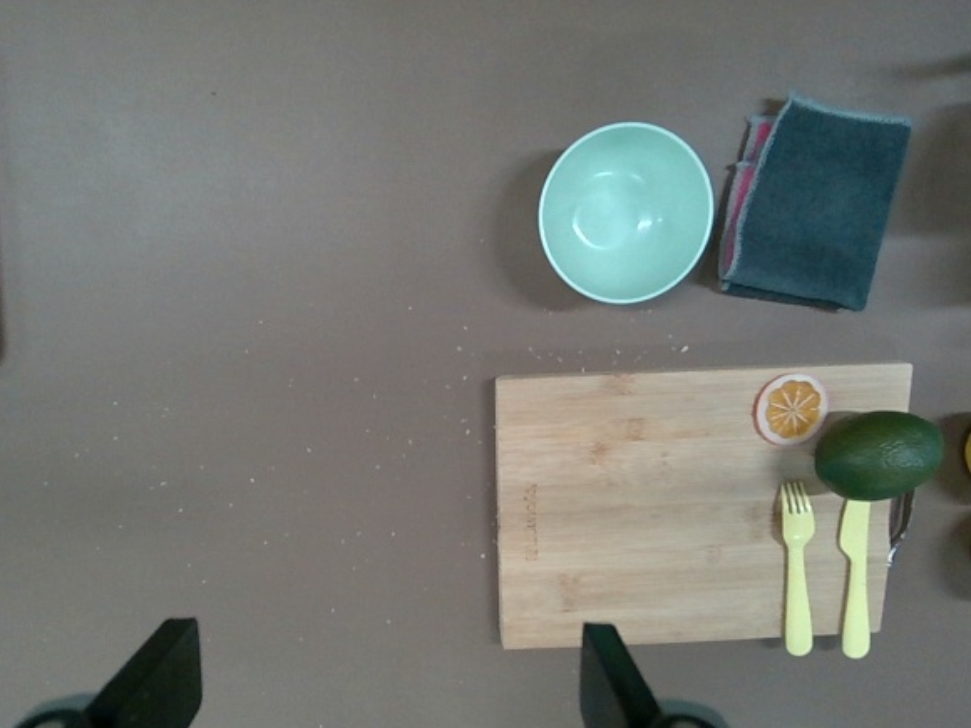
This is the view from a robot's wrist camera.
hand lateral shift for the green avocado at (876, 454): 13 inches to the right
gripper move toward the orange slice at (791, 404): 11 inches to the right; 1 inch up; 14 inches forward
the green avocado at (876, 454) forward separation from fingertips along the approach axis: 12 inches
